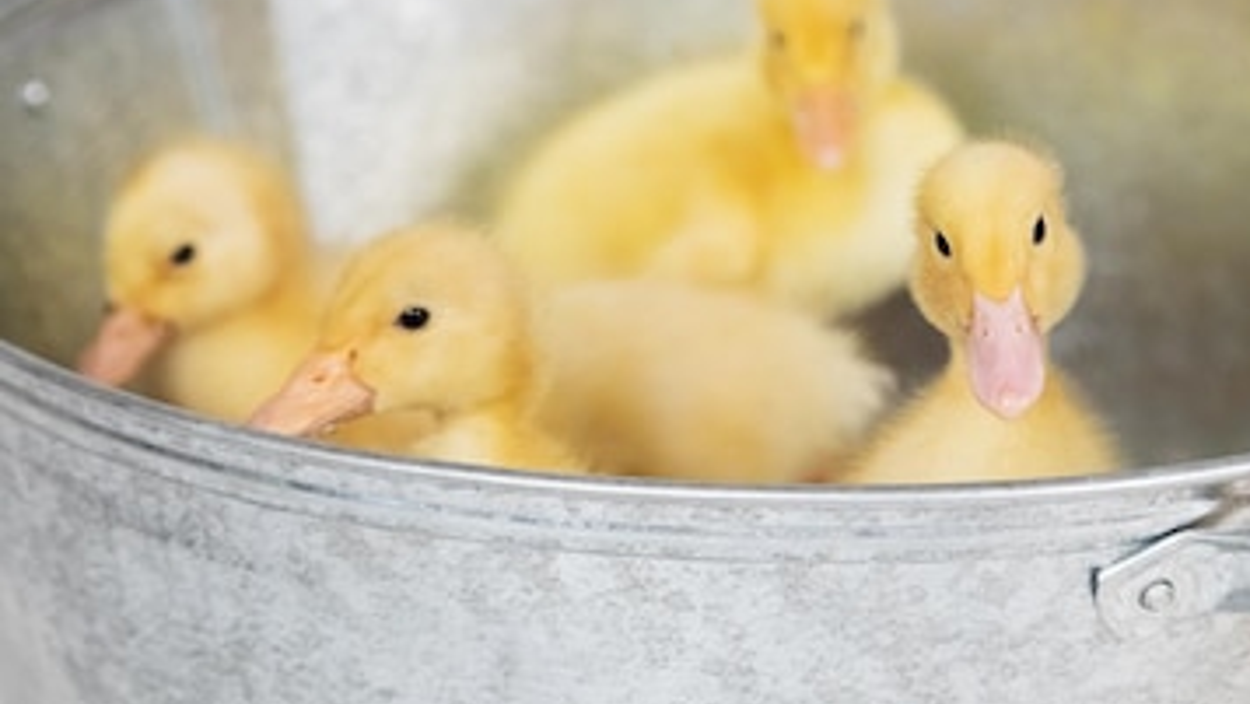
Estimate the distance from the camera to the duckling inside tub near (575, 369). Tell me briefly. It's 90.8 cm away.
